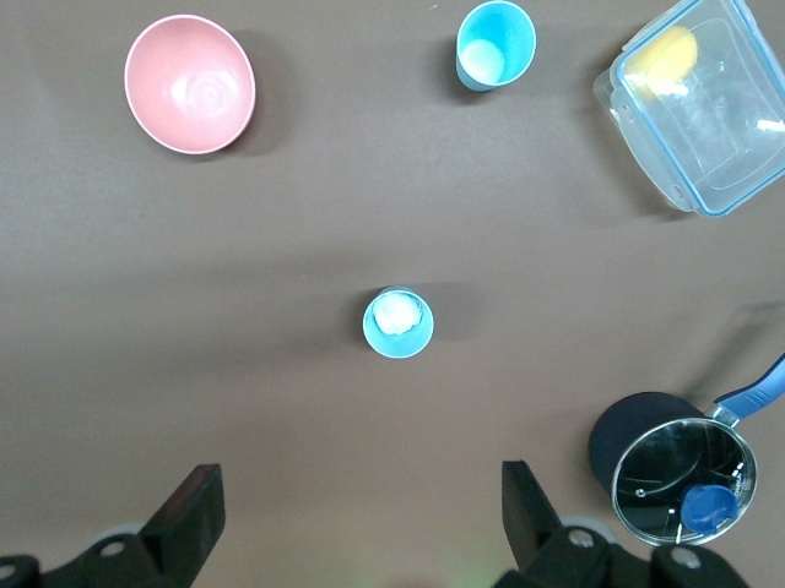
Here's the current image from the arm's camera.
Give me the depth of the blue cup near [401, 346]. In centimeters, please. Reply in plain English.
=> The camera is separated from the blue cup near [401, 346] by 55.0 centimeters.
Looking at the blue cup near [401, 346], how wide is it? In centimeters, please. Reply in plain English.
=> For the blue cup near [401, 346], the width is 8.2 centimeters.
